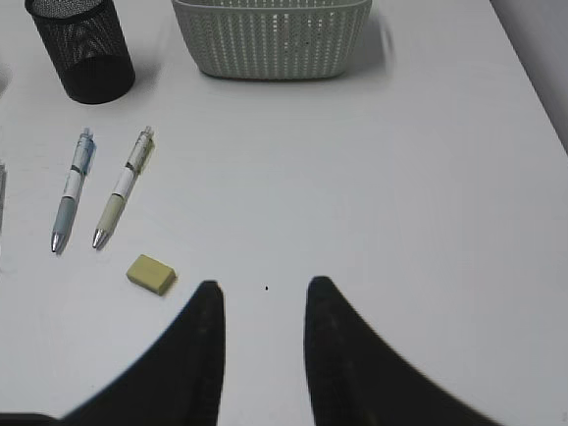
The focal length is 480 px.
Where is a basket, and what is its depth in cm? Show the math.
Location: (269, 40)
Edges: (184, 40), (356, 40)
Size in the image = 356 - 184 = 172 px
Actual size ≈ 17.8 cm
Distance from the camera = focal length * actual size / size in the image = 480 * 17.8 / 172 = 49.7 cm
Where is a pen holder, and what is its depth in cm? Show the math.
Location: (83, 50)
Edges: (50, 56), (122, 33)
Size in the image = sqrt((122 - 50)^2 + (56 - 33)^2) = 76 px
Actual size ≈ 7.4 cm
Distance from the camera = focal length * actual size / size in the image = 480 * 7.4 / 76 = 46.7 cm
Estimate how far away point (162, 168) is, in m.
0.457
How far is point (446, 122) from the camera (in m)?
0.482
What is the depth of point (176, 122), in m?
0.497
